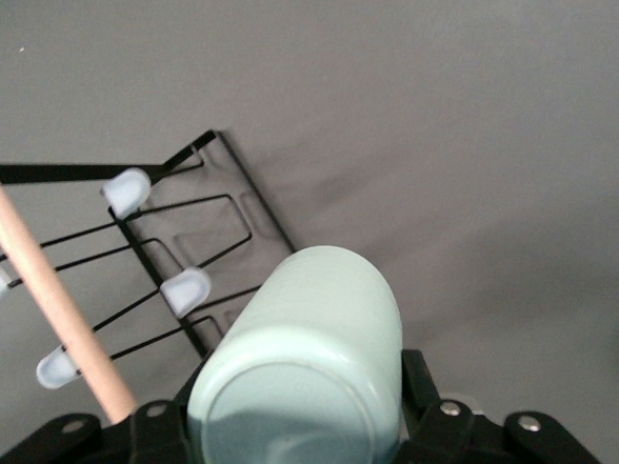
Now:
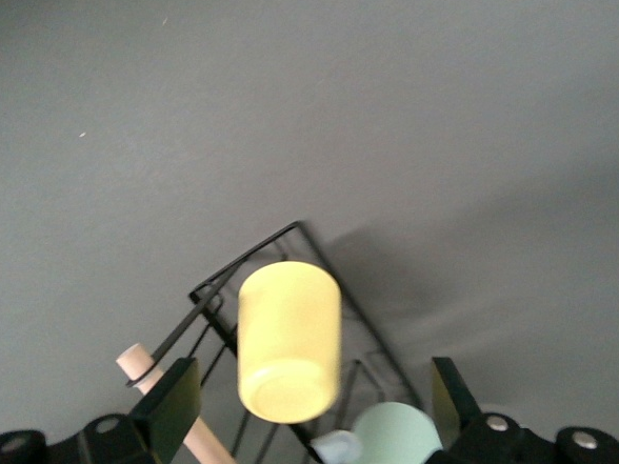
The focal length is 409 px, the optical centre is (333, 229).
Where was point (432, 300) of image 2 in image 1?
[355, 216]
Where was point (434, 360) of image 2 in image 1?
on the gripper
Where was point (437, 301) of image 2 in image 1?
[360, 217]
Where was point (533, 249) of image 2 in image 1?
[458, 156]
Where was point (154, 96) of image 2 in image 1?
[87, 8]
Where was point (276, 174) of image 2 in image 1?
[198, 81]
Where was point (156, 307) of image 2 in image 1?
[78, 228]
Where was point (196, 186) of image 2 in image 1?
[122, 97]
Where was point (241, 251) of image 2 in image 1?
[163, 165]
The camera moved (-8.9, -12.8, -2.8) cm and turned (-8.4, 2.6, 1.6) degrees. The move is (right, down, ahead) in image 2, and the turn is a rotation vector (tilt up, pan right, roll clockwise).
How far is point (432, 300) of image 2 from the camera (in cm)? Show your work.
Match in image 1: (355, 216)
Lens distortion: small
Without the rotation = (355, 216) rotated by (8.4, -2.6, -1.6) degrees = (335, 155)
Parallax in y = 155 - 300 = -145 px
Pixels from centre = 155 - 229 = -74 px
Depth = (focal length * move down - pixels from centre * move ahead) / parallax = (409 * (-12.8) - (-74) * (-2.8)) / (-145) = (-5235.2 - 207.2) / (-145) = -5442.4 / (-145) = 37.5 cm
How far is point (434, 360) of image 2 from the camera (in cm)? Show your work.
Match in image 1: it moves with the camera, so can't triangulate
Estimated depth ≈ 14.5 cm
